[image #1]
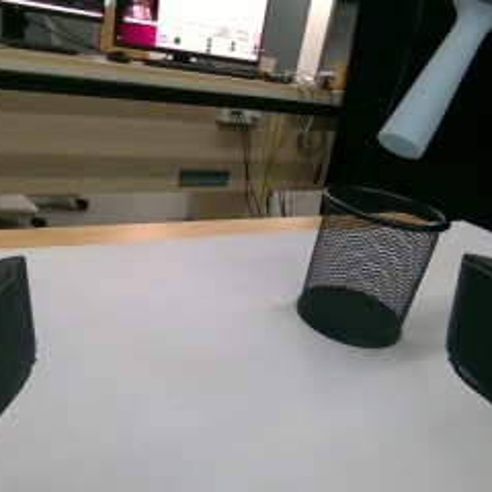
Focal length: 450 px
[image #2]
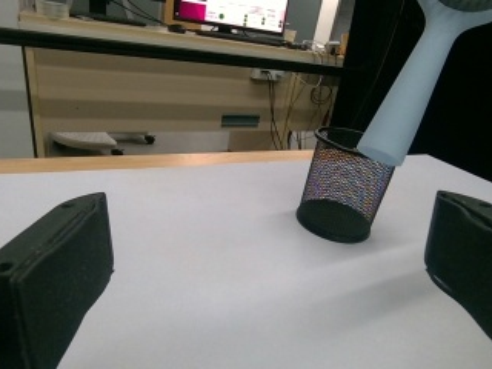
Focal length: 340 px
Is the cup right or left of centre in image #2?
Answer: right
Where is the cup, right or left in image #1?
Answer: right
